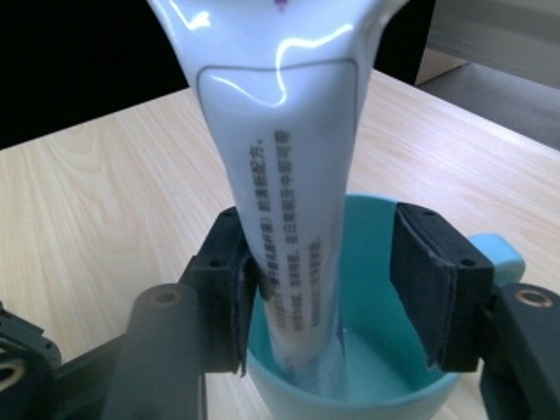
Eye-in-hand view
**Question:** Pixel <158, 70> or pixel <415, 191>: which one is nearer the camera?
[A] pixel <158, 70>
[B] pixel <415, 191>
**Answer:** B

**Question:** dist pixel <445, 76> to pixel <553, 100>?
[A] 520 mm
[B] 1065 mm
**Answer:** A

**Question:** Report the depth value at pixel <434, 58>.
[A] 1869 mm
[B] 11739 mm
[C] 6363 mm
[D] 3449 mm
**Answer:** A

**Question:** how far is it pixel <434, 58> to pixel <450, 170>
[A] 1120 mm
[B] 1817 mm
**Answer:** B

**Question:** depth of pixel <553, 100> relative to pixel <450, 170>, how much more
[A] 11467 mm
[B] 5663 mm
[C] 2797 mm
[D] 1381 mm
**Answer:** D

